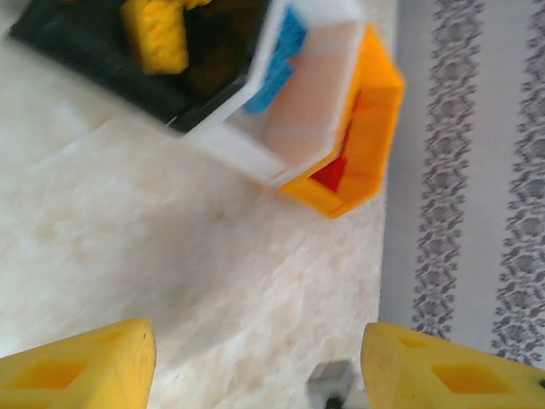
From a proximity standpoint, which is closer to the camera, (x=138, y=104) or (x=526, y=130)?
(x=138, y=104)

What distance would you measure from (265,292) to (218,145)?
0.20 meters

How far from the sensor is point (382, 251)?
0.68 m

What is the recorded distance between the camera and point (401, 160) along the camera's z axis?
0.70 metres

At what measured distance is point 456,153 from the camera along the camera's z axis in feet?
2.11

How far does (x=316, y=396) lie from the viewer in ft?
0.74

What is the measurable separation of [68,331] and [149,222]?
95 millimetres

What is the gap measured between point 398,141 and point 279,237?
373 mm

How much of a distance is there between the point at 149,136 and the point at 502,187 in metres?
0.56

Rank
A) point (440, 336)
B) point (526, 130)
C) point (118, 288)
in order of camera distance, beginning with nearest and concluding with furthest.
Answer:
1. point (118, 288)
2. point (526, 130)
3. point (440, 336)

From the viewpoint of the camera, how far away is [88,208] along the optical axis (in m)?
0.26

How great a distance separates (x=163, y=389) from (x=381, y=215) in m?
0.45

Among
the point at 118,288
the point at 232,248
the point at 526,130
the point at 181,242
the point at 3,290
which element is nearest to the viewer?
the point at 3,290

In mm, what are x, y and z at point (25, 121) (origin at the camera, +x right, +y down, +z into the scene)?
(-148, -50, 219)

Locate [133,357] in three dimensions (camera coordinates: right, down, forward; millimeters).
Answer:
(-29, 32, 78)

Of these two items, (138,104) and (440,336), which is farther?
(440,336)

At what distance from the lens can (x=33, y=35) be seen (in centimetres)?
18.4

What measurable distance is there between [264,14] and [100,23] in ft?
0.36

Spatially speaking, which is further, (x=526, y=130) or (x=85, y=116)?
(x=526, y=130)

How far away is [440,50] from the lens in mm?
630

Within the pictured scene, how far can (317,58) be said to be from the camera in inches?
14.67

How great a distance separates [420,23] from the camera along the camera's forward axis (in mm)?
640

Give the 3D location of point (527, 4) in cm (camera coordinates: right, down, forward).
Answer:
(36.4, -28.6, 55.1)
